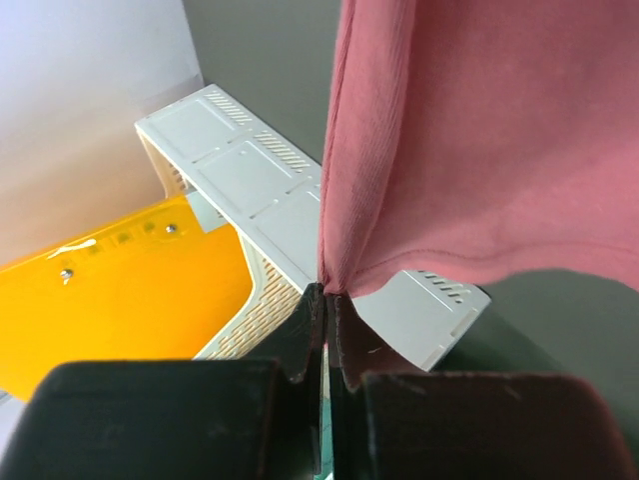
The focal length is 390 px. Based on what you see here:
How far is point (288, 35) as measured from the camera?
0.26 meters

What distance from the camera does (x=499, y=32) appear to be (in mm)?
145

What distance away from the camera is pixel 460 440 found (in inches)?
1.18

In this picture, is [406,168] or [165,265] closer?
[406,168]

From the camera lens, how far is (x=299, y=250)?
0.919 ft

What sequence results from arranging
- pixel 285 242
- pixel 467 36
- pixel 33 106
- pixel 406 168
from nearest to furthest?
pixel 467 36, pixel 406 168, pixel 285 242, pixel 33 106

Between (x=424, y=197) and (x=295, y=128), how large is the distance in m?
0.18

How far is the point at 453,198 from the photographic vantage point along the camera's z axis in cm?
18.4

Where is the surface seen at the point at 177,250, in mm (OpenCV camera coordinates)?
(-133, 9, 351)

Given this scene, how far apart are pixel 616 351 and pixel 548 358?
0.160 feet

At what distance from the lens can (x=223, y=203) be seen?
0.998 ft

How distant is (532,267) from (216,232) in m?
0.26

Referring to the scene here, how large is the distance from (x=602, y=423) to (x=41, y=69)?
15.65 inches

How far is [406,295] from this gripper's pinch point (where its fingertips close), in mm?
125

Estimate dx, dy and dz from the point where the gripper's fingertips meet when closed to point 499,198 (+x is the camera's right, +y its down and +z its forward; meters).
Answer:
(0.082, -0.039, 0.034)

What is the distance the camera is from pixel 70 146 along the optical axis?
1.172ft

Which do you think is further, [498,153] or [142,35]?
[142,35]

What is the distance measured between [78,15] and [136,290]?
232 mm

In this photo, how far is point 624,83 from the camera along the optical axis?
0.14 meters

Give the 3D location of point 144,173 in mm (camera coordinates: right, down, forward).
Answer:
(-201, -75, 433)

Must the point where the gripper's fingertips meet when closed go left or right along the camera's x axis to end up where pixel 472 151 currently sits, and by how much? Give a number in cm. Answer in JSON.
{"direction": "right", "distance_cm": 6.5}

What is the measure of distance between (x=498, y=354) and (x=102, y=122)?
402 millimetres

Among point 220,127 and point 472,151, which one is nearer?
point 472,151

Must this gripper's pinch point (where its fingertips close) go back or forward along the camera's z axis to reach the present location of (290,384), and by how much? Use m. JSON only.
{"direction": "back", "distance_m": 0.107}

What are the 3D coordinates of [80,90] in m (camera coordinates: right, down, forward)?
(-0.212, -0.130, 0.335)

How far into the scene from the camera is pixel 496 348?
0.952ft

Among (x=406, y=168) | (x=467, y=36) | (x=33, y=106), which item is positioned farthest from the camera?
(x=33, y=106)
